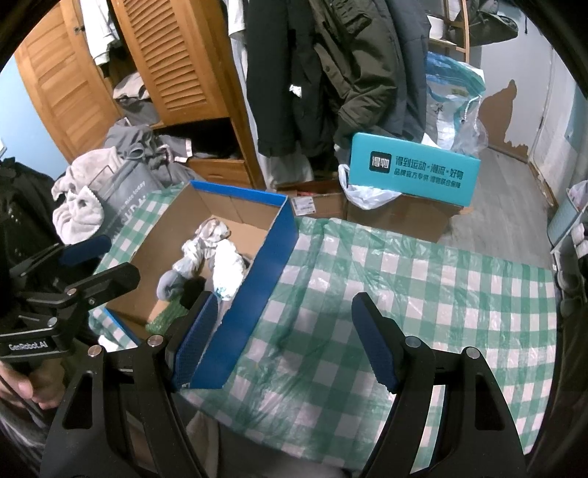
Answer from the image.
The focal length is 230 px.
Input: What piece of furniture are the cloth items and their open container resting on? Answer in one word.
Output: Table
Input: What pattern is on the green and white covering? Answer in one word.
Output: Checkered
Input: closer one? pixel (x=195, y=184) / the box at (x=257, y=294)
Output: the box at (x=257, y=294)
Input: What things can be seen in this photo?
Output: There is an open box with bundled cloth items in it, a checked tablecloth, a turquoise box, hanging jackets, a wooden wardrobe, a pile of clothes and black grippers.
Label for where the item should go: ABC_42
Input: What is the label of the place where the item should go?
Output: ABC_42
